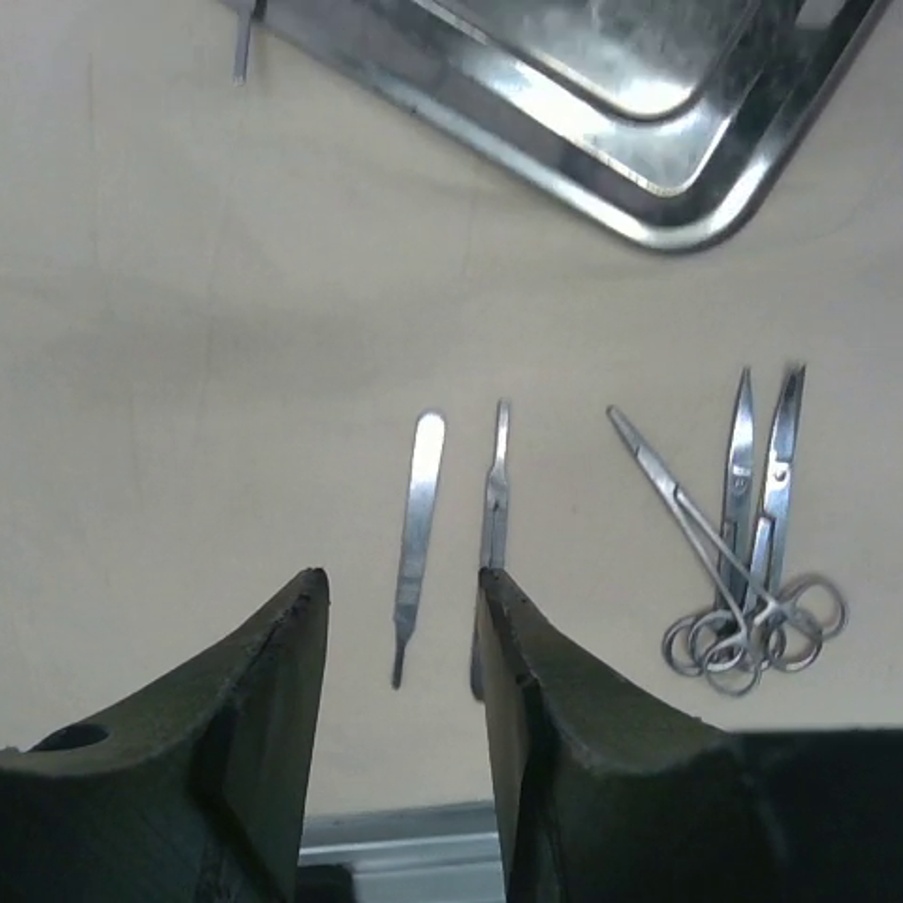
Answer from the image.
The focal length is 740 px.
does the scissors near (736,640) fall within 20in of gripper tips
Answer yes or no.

yes

